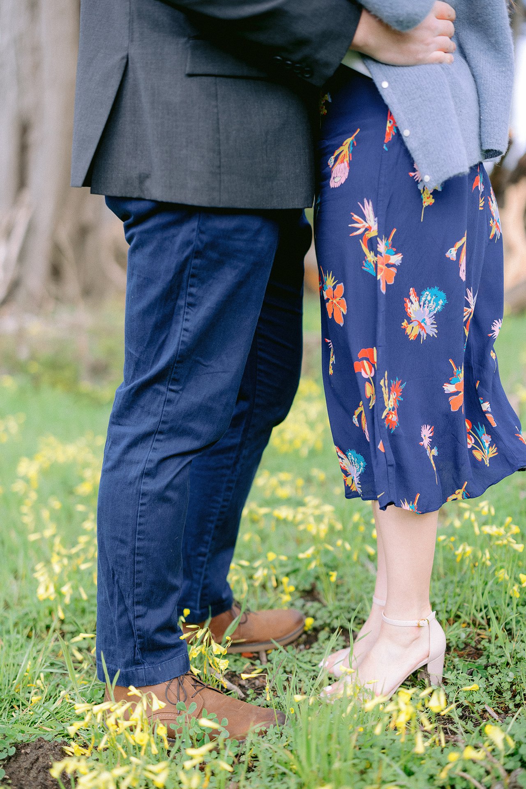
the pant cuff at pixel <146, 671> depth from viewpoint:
1.5 m
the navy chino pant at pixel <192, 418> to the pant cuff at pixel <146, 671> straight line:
0.4 m
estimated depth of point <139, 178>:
1.5 m
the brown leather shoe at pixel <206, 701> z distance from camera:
1.6 m
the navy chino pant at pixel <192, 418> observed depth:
1.5 m
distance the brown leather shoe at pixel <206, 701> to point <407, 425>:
0.5 m
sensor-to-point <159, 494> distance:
1.5 m
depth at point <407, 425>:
1.5 m
